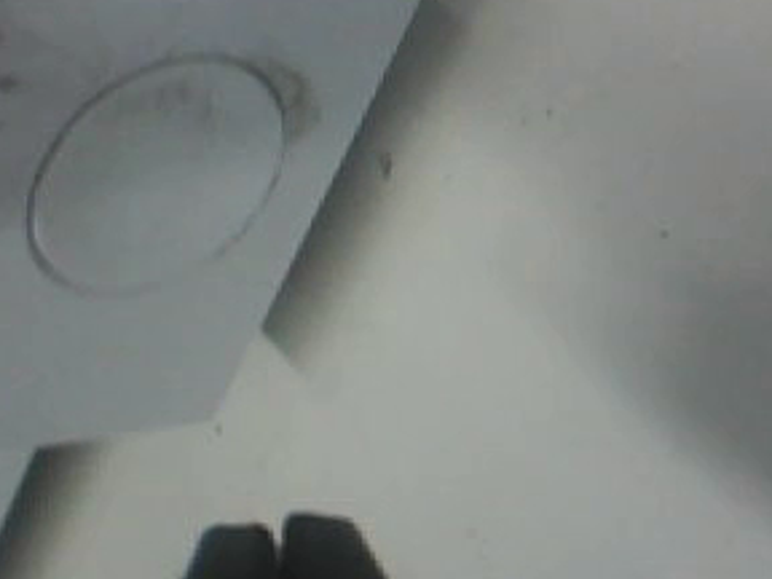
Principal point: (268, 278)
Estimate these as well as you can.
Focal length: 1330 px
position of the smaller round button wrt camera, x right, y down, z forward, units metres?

-0.013, -0.012, 0.158

